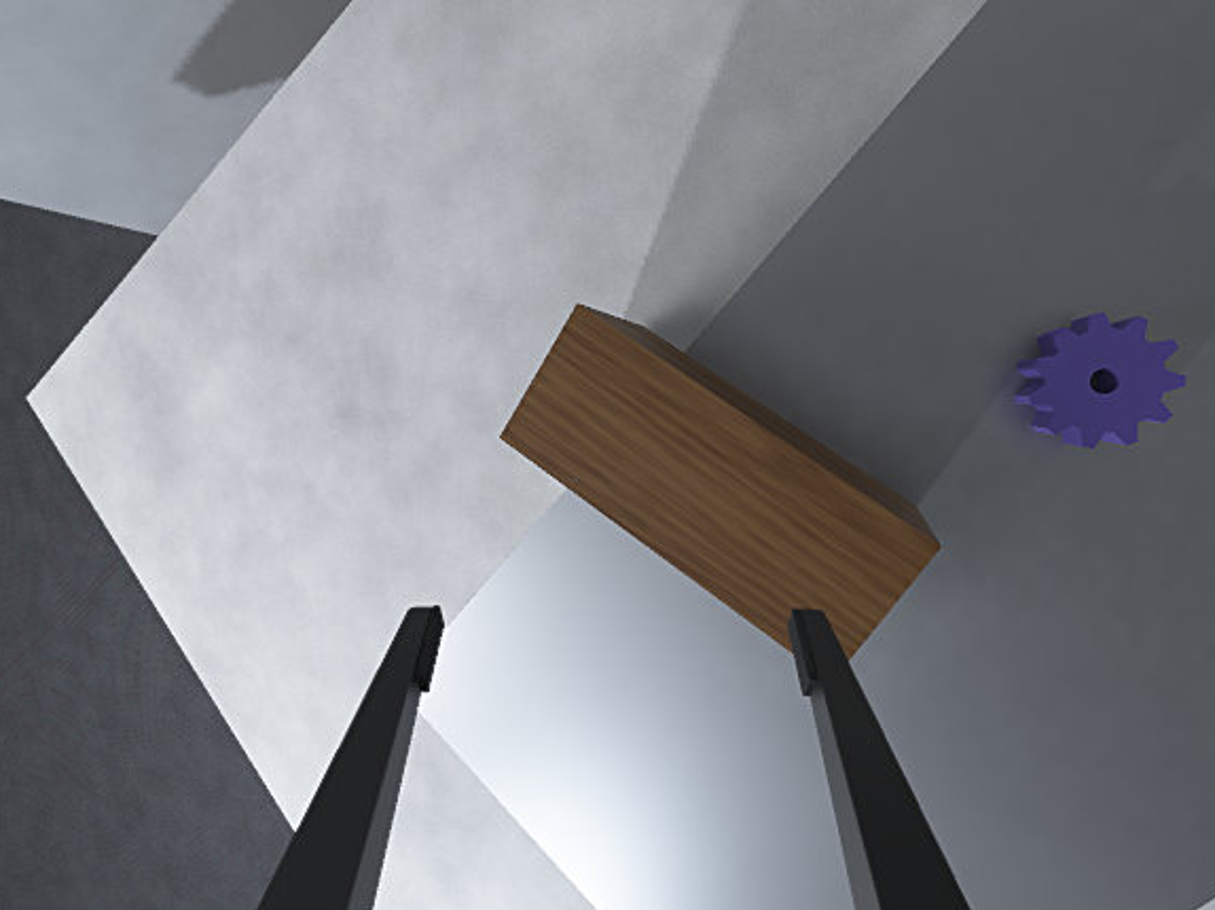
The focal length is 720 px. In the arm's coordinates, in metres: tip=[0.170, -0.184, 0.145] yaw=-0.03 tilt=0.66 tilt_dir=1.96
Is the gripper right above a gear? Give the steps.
Gear: pixel (1118, 381)
Going straight down, the gripper lands at: (693, 542)
Gap right in the picture ≈ 0.128 m
Gap up in the picture ≈ 0.051 m
Picture right, in the arm's axes = (cos(yaw), sin(yaw)) = (cos(-0.03), sin(-0.03)) = (1.000, -0.030)
Picture up, in the arm's axes = (-sin(yaw), cos(yaw)) = (0.030, 1.000)
Move = gap right × picture right + gap up × picture up = 0.128 × (1.000, -0.030) + 0.051 × (0.030, 1.000) = (0.130, 0.047) m
New position = tip + move = (0.170, -0.184) + (0.130, 0.047) = (0.300, -0.137) m
Length of the move = √(0.130² + 0.047²) = 0.138 m
Lined up (within 0.02 m)? 0.138 ≥ 0.02, so no
